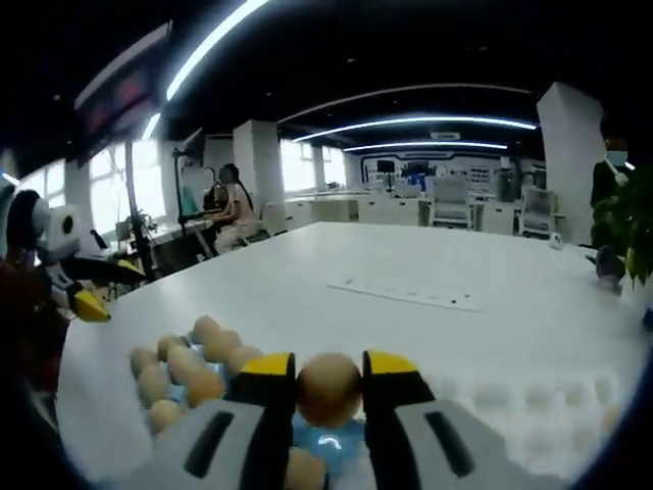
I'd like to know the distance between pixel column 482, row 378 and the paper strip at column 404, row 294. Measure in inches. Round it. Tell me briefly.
From pixel column 482, row 378 to the paper strip at column 404, row 294 it is 8in.

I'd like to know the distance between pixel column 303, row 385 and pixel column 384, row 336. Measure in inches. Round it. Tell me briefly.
From pixel column 303, row 385 to pixel column 384, row 336 it is 8in.

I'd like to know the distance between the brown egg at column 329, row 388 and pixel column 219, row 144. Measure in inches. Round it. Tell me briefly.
From the brown egg at column 329, row 388 to pixel column 219, row 144 it is 212in.

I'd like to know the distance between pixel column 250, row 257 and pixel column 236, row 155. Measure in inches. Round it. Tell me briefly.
From pixel column 250, row 257 to pixel column 236, row 155 it is 169in.

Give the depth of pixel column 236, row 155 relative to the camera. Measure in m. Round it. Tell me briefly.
Measured from the camera, pixel column 236, row 155 is 3.95m away.

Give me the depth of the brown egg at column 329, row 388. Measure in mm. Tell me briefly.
Measured from the camera, the brown egg at column 329, row 388 is 83mm away.

